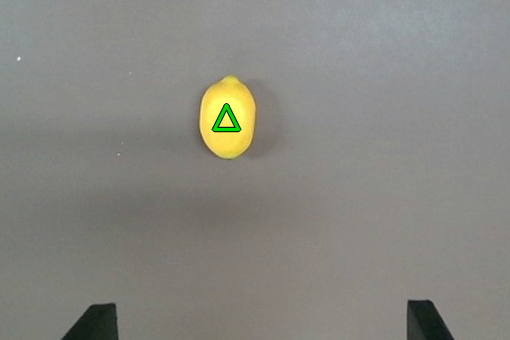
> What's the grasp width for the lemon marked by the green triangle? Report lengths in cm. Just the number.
6.4
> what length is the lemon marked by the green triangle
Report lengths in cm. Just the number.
9.1
